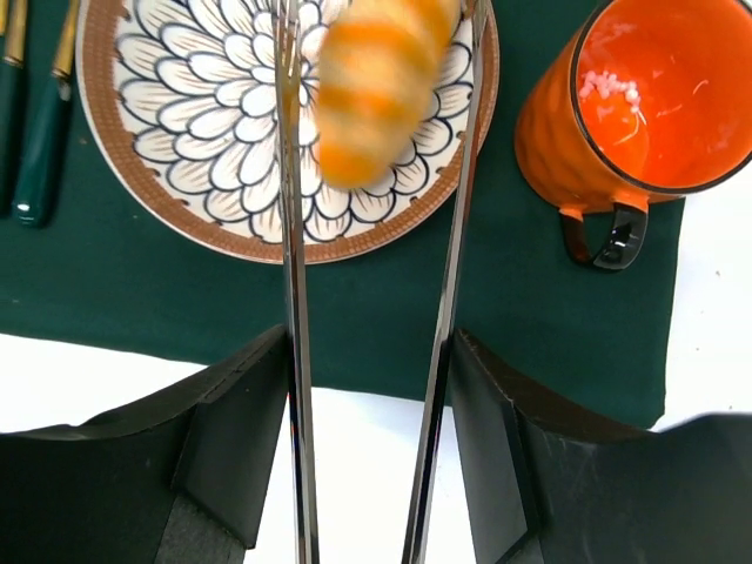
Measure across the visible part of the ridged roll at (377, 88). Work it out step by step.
Real span ≈ 5.8 cm
Edge pixels: (316, 70), (430, 104)
Apparent span = √((430 - 316)² + (104 - 70)²) = 119 px
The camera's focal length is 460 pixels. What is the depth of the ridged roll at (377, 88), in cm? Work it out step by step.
Depth = focal length × real span / apparent span = 460 × 5.8 / 119 = 22.4 cm
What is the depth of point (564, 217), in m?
0.26
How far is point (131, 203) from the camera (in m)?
0.25
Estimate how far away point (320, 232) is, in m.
0.24
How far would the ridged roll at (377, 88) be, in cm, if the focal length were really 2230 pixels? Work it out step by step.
Depth = focal length × real span / apparent span = 2230 × 5.8 / 119 = 108.7 cm
